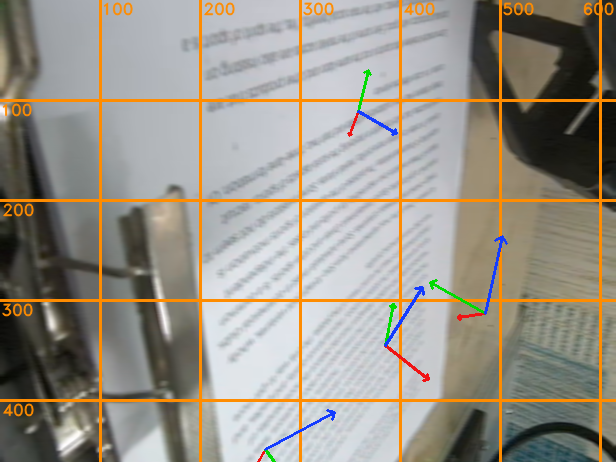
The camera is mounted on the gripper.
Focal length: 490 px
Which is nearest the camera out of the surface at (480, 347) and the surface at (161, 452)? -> surface at (161, 452)
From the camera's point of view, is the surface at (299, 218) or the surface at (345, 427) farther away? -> surface at (345, 427)
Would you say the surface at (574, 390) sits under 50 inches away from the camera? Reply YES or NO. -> YES
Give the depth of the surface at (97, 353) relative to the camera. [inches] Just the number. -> 3.8
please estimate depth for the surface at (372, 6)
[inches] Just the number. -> 6.2
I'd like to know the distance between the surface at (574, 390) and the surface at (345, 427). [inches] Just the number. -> 22.1
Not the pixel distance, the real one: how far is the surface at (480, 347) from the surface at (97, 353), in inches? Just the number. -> 15.2
